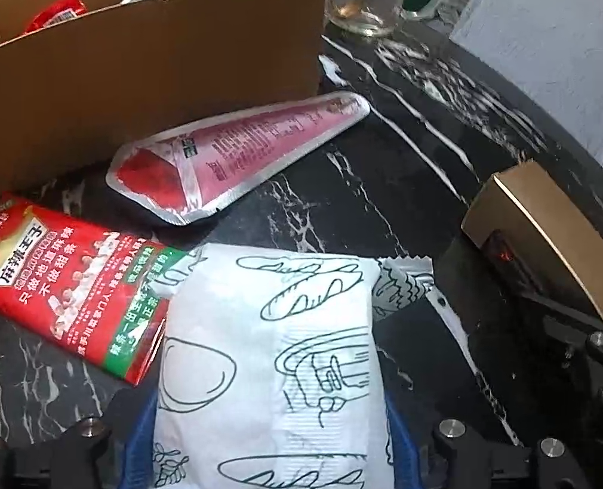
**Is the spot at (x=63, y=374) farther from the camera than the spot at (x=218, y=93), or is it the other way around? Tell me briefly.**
It would be the spot at (x=218, y=93).

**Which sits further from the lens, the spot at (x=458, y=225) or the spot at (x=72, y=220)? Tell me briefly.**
My answer is the spot at (x=458, y=225).

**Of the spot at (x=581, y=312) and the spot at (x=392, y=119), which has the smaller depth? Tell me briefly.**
I'd say the spot at (x=581, y=312).

